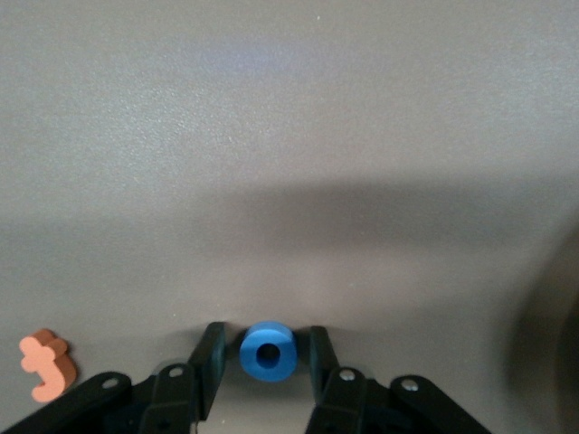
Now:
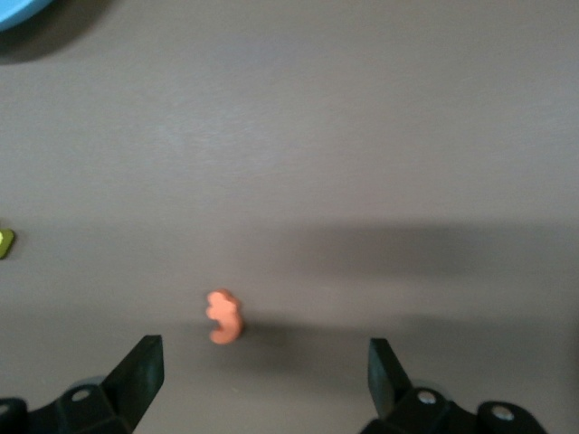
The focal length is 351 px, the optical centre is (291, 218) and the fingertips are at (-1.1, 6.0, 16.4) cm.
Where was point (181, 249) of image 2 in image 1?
out of view
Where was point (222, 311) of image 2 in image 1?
[40, 359]
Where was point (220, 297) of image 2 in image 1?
[33, 342]
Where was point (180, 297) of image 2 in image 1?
out of view
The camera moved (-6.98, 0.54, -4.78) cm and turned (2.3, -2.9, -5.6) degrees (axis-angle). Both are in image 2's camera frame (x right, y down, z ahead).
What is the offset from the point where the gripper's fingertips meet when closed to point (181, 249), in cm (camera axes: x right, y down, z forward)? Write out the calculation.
Match in image 1: out of view, so can't triangulate
Depth ≈ 21.0 cm
Right of the camera = (x − centre x) × depth / focal length = (181 − 291) × 21.0 / 351 = -6.6 cm
Down from the camera = (y − centre y) × depth / focal length = (249 − 218) × 21.0 / 351 = 1.9 cm
Offset = (right, down, depth) − fingertips = (-6.6, 1.9, 21.0) − (-1.1, 6.0, 16.4) = (-5.5, -4.1, 4.6) cm
Between the fingers? no
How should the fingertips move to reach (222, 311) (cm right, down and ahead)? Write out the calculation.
Match in image 1: (40, 359)
Lens distortion: small
Corrected for the turn = (40, 359) rotated by (-2.3, 2.9, 5.6) degrees = (50, 346)
Parallax in x = 50 − 222 = -172 px
Pixels from centre = 50 − 291 = -241 px
Depth = (focal length × move right − pixels from centre × move ahead) / parallax = (351 × (-6.98) − (-241) × (-4.78)) / (-172) = (-2449.98 − 1151.98) / (-172) = -3601.96 / (-172) = 20.9 cm
Right of the camera = (x − centre x) × depth / focal length = (222 − 291) × 20.9 / 351 = -4.1 cm
Down from the camera = (y − centre y) × depth / focal length = (311 − 218) × 20.9 / 351 = 5.5 cm
Offset = (right, down, depth) − fingertips = (-4.1, 5.5, 20.9) − (-1.1, 6.0, 16.4) = (-3.0, -0.5, 4.5) cm
Between the fingers? no
